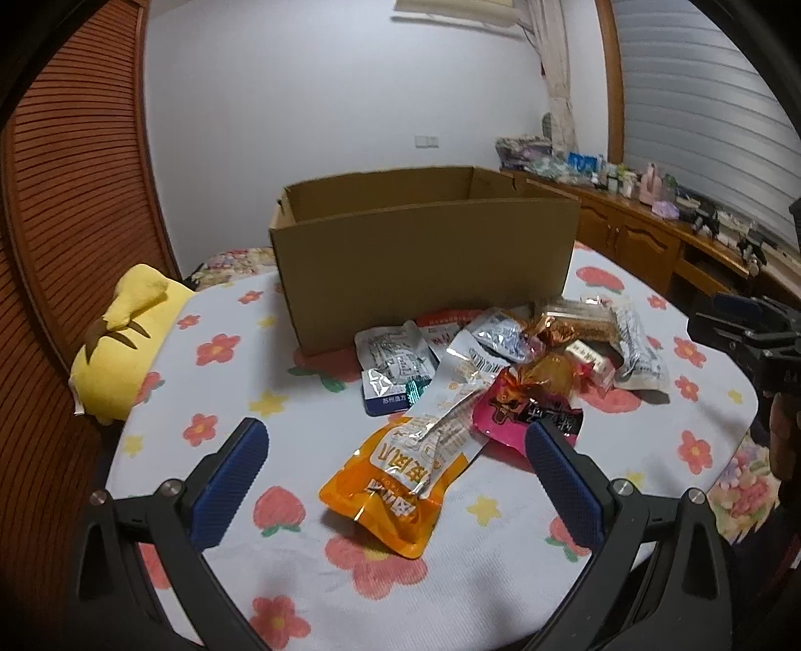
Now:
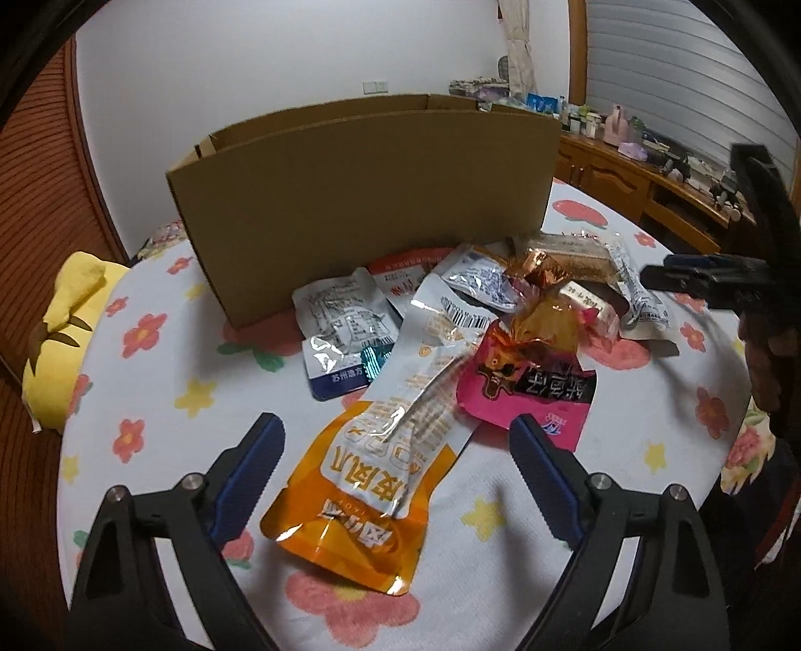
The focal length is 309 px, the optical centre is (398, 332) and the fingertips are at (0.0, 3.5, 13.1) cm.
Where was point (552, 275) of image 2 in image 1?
[559, 334]
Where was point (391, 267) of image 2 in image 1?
[433, 322]
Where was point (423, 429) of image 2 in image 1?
[446, 439]
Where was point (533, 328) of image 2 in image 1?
[535, 374]
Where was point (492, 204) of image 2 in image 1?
[519, 275]
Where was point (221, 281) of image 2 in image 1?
[301, 320]
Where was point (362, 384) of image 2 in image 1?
[404, 407]
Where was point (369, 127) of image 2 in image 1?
[427, 217]
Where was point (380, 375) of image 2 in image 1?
[419, 401]
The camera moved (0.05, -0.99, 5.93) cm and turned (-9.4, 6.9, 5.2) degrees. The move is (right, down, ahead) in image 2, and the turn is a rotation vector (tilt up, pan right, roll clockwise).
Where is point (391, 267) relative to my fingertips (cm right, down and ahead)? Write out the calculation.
Match in image 1: (433, 322)
Lens distortion: small
With the camera's turn undone = (433, 322) rotated by (9.4, -6.9, -5.2) degrees = (393, 269)
Parallax in x = 393 − 391 = 2 px, too small to triangulate
Depth ≈ 21.5 cm
Right of the camera = (x − centre x) × depth ÷ focal length = (391 − 398) × 21.5 ÷ 309 = -0.5 cm
Down from the camera = (y − centre y) × depth ÷ focal length = (267 − 332) × 21.5 ÷ 309 = -4.5 cm
Offset = (right, down, depth) − fingertips = (-0.5, -4.5, 21.5) − (0.0, 3.5, 13.1) = (-0.5, -8.0, 8.4) cm
Between the fingers? no
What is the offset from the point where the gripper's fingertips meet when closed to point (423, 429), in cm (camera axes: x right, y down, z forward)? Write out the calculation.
Match in image 1: (446, 439)
Lens distortion: small
With the camera's turn undone = (446, 439) rotated by (9.4, -6.9, -5.2) degrees = (414, 381)
Parallax in y = 381 − 429 = -48 px
Pixels from centre = 381 − 332 = 49 px
Depth = (focal length × move down − pixels from centre × move ahead) ÷ parallax = (309 × (-0.99) − 49 × 5.93) ÷ (-48) = (-305.91 − 290.57) ÷ (-48) = -596.48 ÷ (-48) = 12.4 cm
Right of the camera = (x − centre x) × depth ÷ focal length = (423 − 398) × 12.4 ÷ 309 = 1.0 cm
Down from the camera = (y − centre y) × depth ÷ focal length = (429 − 332) × 12.4 ÷ 309 = 3.9 cm
Offset = (right, down, depth) − fingertips = (1.0, 3.9, 12.4) − (0.0, 3.5, 13.1) = (1.0, 0.4, -0.7) cm
Between the fingers? yes
